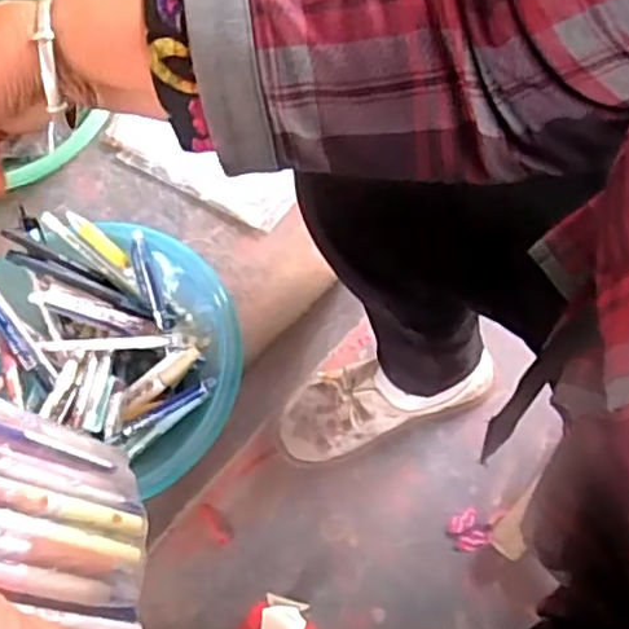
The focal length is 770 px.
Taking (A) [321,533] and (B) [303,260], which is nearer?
(B) [303,260]

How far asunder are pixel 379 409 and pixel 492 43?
1.584 ft

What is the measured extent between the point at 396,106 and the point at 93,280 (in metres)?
0.346

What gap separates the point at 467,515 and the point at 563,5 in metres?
0.594

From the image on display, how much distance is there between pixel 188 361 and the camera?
61.1 centimetres

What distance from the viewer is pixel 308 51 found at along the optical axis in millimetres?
346

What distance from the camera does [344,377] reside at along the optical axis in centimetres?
78.6

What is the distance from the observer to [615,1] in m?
0.279

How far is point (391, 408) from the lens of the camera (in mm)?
764

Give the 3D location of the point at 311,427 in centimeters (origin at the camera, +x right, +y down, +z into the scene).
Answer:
(-0.3, 11.3, 77.8)

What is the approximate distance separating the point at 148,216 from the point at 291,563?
14.60 inches

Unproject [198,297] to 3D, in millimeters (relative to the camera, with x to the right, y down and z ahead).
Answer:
(-98, -16, 647)

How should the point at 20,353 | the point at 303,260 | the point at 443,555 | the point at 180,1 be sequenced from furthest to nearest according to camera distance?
the point at 443,555 → the point at 303,260 → the point at 20,353 → the point at 180,1

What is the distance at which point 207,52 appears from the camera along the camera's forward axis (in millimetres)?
343

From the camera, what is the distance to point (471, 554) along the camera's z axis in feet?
2.544

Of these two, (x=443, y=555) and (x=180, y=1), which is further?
(x=443, y=555)

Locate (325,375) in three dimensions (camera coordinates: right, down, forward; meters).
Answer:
(0.011, 0.063, 0.801)

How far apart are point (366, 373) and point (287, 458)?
12.0 centimetres

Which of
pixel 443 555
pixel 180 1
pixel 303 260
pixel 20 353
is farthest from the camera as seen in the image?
pixel 443 555

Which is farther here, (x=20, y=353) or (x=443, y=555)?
(x=443, y=555)

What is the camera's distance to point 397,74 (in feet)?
1.151

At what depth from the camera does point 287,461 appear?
0.795m

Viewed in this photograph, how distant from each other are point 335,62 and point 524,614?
0.617 meters
